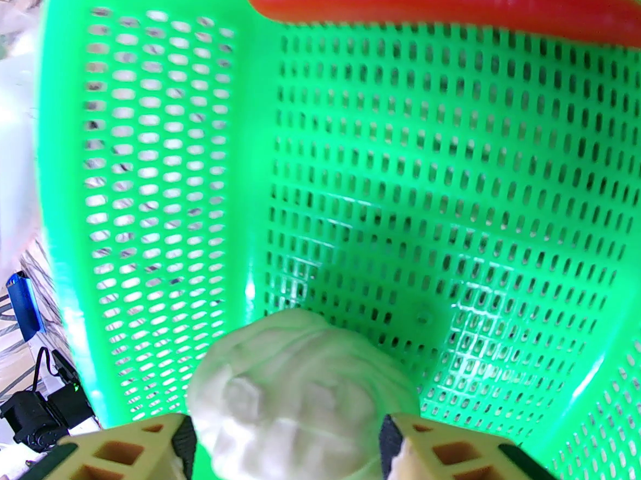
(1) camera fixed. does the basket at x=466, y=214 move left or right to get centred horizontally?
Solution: left
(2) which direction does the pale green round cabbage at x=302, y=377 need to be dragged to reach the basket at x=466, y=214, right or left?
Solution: right
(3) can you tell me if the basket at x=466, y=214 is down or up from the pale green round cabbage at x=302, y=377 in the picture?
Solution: up
